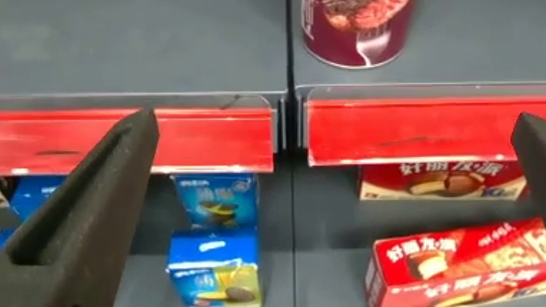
(1) In three-dimensional space, how far apart are the spot at pixel (x=328, y=26) and the spot at pixel (x=272, y=200)?
Solution: Roughly 432 mm
(2) I'd like the distance from the camera to the spot at pixel (x=328, y=26).
Solution: Roughly 258 mm
(3) quick check: the spot at pixel (x=386, y=306) or the spot at pixel (x=332, y=49) closer to cam?
Solution: The spot at pixel (x=332, y=49)
(4) Tell which is farther away: the spot at pixel (x=462, y=187) or the spot at pixel (x=382, y=294).
Solution: The spot at pixel (x=462, y=187)
(5) Does the camera see the spot at pixel (x=57, y=40) at a greater distance than the spot at pixel (x=272, y=200)? (yes/no)
Solution: No
